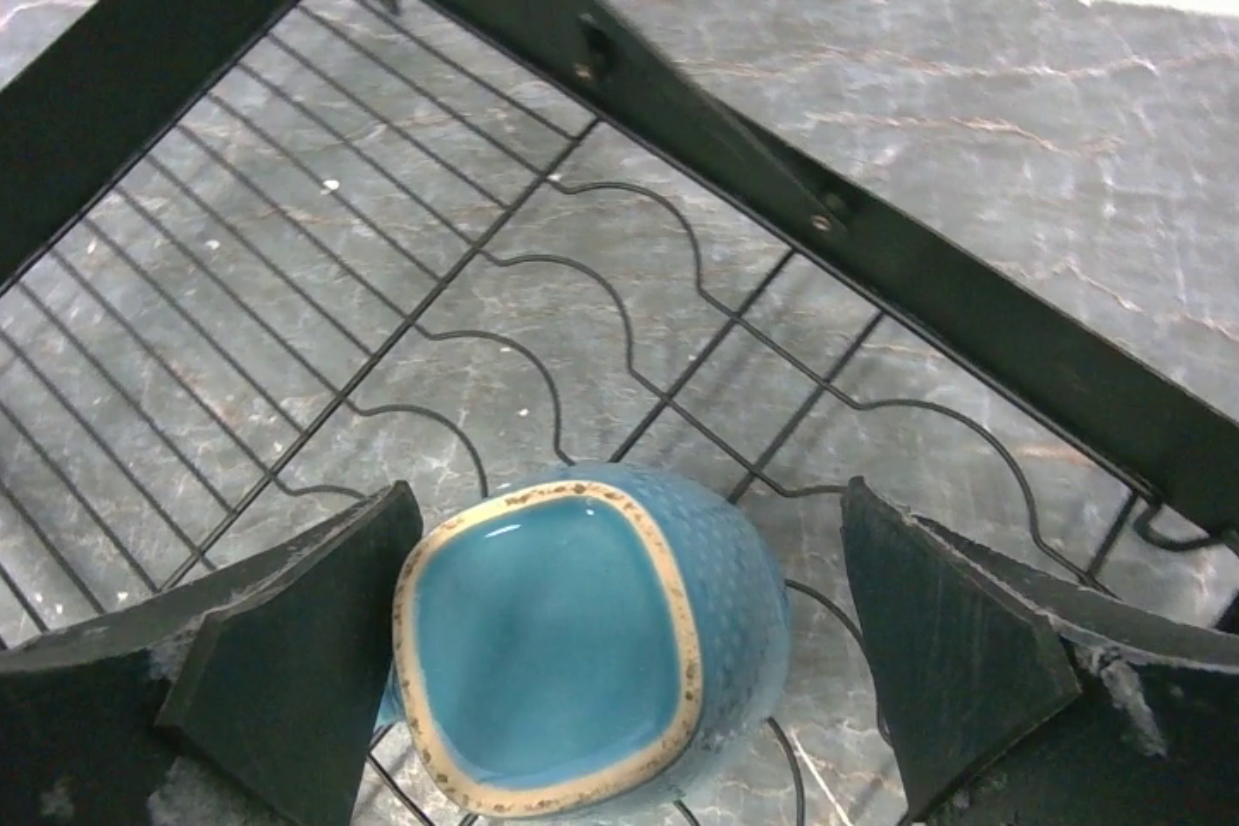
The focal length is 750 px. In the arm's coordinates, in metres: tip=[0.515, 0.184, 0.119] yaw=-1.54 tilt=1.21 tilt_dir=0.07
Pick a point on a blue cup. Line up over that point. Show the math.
Blue cup: pixel (592, 637)
Going straight down, the gripper lands at: (670, 561)
Offset right in the image ~ -0.001 m
Offset up in the image ~ -0.028 m
Image right, in the arm's axes = (cos(yaw), sin(yaw)) = (cos(-1.54), sin(-1.54)) = (0.031, -1.000)
Image up, in the arm's axes = (-sin(yaw), cos(yaw)) = (1.000, 0.031)
Move = offset right * image right + offset up * image up = -0.001 * (0.031, -1.000) + (-0.028) * (1.000, 0.031) = (-0.028, 0.000) m
Target = tip + move = (0.515, 0.184) + (-0.028, 0.000) = (0.487, 0.184) m
Length of the move = sqrt((-0.028)**2 + 0.000**2) = 0.028 m
Lined up to begin with (within 0.02 m)? 0.028 >= 0.02, so no
